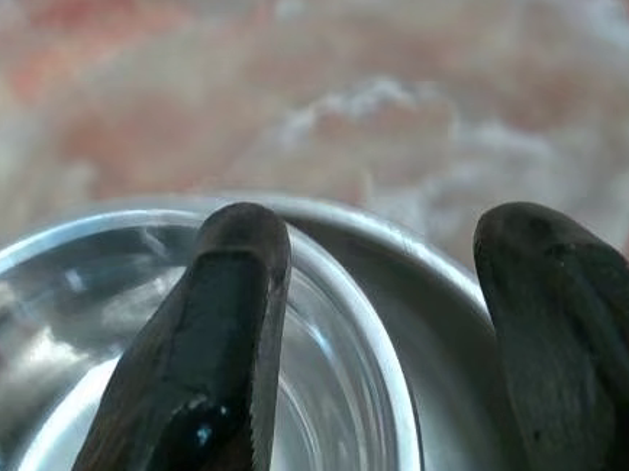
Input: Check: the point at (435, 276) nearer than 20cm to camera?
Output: Yep
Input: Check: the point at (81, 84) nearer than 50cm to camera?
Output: Yep
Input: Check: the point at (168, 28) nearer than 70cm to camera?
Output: Yep
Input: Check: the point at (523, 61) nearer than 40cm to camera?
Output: Yep
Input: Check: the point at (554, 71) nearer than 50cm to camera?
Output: Yep
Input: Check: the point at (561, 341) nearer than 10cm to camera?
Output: Yep
